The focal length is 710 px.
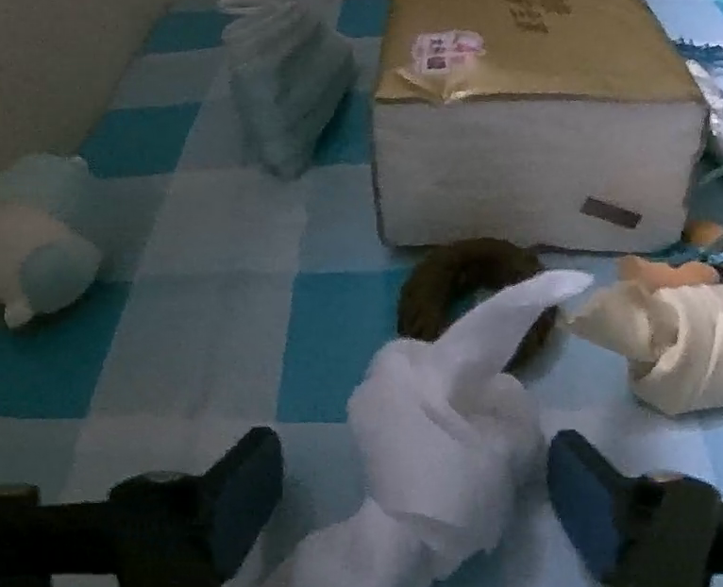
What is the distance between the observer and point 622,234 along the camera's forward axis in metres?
0.204

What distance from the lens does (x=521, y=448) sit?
0.150m

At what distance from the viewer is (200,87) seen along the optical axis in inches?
12.26

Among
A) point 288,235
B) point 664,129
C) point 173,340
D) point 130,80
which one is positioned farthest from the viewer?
point 130,80

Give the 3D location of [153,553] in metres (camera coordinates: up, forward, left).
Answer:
(-0.032, 0.079, 0.026)

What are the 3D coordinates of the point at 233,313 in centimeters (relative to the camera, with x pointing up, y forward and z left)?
(-0.6, 20.9, 3.8)

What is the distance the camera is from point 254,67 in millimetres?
228

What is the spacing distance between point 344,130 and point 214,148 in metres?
0.052

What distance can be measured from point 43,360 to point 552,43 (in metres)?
0.179

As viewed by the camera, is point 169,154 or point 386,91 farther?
point 169,154

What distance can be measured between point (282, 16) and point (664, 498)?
20.9 centimetres

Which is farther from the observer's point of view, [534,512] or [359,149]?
[359,149]

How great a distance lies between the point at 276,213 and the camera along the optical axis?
240mm

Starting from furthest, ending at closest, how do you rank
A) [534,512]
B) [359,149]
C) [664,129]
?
1. [359,149]
2. [664,129]
3. [534,512]

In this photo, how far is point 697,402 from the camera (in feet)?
0.524

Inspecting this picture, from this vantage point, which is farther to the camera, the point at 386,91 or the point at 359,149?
the point at 359,149

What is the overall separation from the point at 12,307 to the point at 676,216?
0.202 meters

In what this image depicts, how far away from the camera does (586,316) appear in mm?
153

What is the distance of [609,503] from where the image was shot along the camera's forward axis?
0.101m

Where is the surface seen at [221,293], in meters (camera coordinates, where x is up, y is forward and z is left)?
(0.000, 0.215, 0.043)

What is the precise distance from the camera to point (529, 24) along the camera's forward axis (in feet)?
0.654

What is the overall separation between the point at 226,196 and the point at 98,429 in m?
0.101

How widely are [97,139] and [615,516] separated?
26.5 cm
